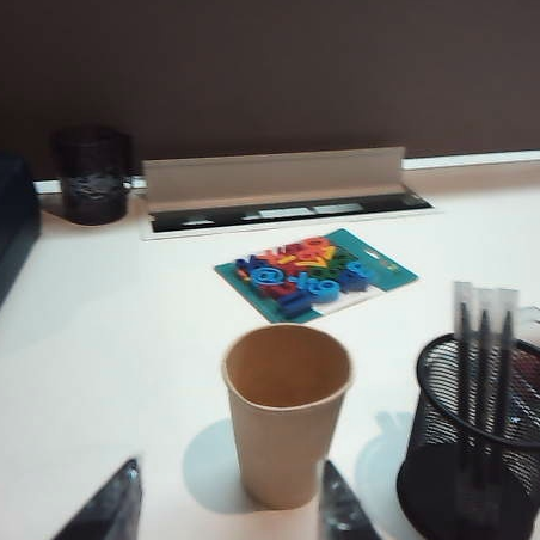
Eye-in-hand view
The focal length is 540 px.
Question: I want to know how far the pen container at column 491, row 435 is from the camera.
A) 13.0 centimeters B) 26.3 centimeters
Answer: B)

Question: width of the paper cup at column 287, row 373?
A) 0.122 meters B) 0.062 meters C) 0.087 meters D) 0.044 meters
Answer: B)

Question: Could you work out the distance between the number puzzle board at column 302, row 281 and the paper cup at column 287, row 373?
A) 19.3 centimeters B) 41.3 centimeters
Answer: A)

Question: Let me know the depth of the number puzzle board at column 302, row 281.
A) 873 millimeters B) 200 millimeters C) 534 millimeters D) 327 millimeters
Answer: C)

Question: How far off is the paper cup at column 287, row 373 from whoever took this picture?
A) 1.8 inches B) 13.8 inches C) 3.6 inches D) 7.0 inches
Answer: B)

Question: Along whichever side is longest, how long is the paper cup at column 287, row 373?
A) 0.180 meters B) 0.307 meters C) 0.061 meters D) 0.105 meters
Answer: D)

